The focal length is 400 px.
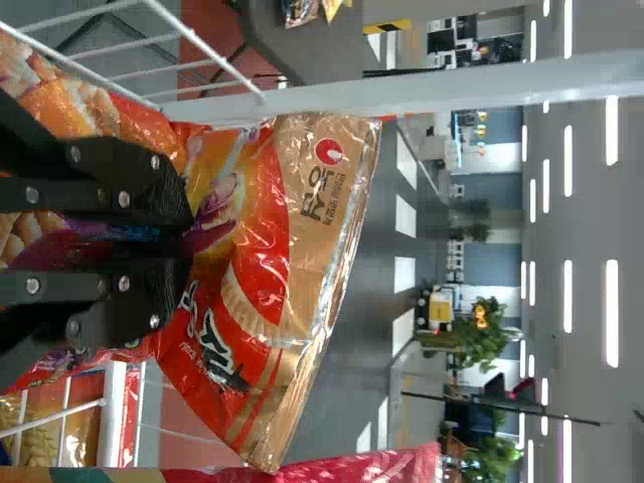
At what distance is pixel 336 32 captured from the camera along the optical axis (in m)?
1.149

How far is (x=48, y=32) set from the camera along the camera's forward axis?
1149 mm

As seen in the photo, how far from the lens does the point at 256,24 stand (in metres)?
0.776
